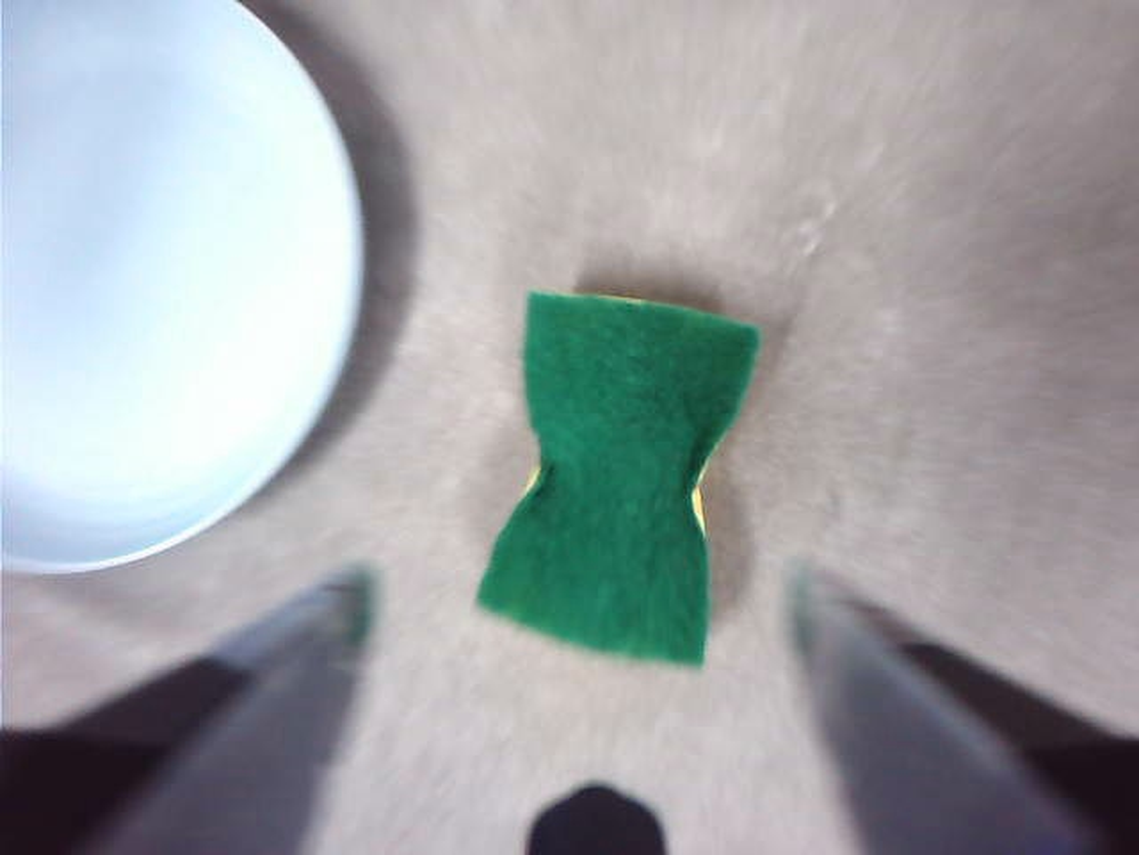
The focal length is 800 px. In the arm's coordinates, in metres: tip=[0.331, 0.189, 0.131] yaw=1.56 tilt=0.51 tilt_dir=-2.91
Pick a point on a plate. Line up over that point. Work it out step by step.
Plate: at (152, 269)
Where the gripper would land: (623, 558)
Error right in the image ≈ -0.167 m
Error up in the image ≈ 0.096 m
Image right, in the arm's axes = (cos(yaw), sin(yaw)) = (cos(1.56), sin(1.56)) = (0.011, 1.000)
Image up, in the arm's axes = (-sin(yaw), cos(yaw)) = (-1.000, 0.011)
Move = error right × image right + error up × image up = -0.167 × (0.011, 1.000) + 0.096 × (-1.000, 0.011) = (-0.098, -0.166) m
Target = tip + move = (0.331, 0.189) + (-0.098, -0.166) = (0.233, 0.023) m
Distance to move = √((-0.098)² + (-0.166)²) = 0.193 m
Lined up before the move (within 0.02 m)? 0.193 ≥ 0.02, so no
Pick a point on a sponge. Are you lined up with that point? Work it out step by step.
Sponge: at (616, 474)
Where the gripper would land: (623, 558)
Error right in the image ≈ -0.001 m
Error up in the image ≈ 0.023 m
Image right, in the arm's axes = (cos(yaw), sin(yaw)) = (cos(1.56), sin(1.56)) = (0.011, 1.000)
Image up, in the arm's axes = (-sin(yaw), cos(yaw)) = (-1.000, 0.011)
Move = error right × image right + error up × image up = -0.001 × (0.011, 1.000) + 0.023 × (-1.000, 0.011) = (-0.023, -0.001) m
Target = tip + move = (0.331, 0.189) + (-0.023, -0.001) = (0.308, 0.188) m
Distance to move = √((-0.023)² + (-0.001)²) = 0.023 m
Lined up (within 0.02 m)? 0.023 ≥ 0.02, so no
